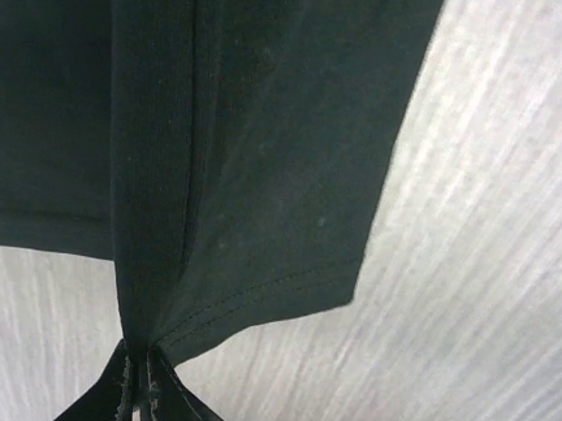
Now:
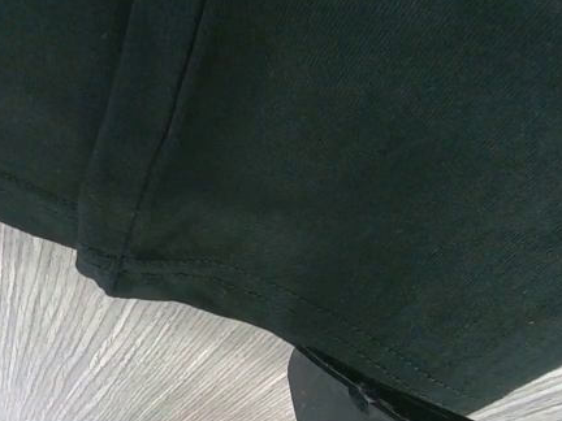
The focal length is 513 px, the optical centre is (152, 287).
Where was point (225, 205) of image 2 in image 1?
[48, 172]
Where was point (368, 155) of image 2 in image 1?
[99, 107]
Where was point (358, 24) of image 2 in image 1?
[45, 35]
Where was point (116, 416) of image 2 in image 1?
hidden
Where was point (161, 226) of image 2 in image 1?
[17, 199]
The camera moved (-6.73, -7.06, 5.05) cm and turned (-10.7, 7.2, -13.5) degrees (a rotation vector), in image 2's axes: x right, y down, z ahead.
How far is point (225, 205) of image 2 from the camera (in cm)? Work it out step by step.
Match in image 1: (48, 172)
Lens distortion: small
Corrected for the turn = (48, 172) rotated by (10.7, -7.2, 13.5) degrees = (15, 29)
Shift in x = 15 - 225 = -210 px
Pixels from centre = 15 - 152 = -137 px
Depth = (focal length * move right - pixels from centre * move ahead) / shift = (513 * (-6.73) - (-137) * 5.05) / (-210) = (-3452.49 - (-691.85)) / (-210) = -2760.64 / (-210) = 13.1 cm
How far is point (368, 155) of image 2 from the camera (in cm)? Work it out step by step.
Match in image 1: (99, 107)
Lens distortion: small
Corrected for the turn = (99, 107) rotated by (10.7, -7.2, 13.5) degrees = (86, -30)
Shift in x = 86 - 368 = -282 px
Pixels from centre = 86 - 152 = -66 px
Depth = (focal length * move right - pixels from centre * move ahead) / shift = (513 * (-6.73) - (-66) * 5.05) / (-282) = (-3452.49 - (-333.3)) / (-282) = -3119.19 / (-282) = 11.1 cm
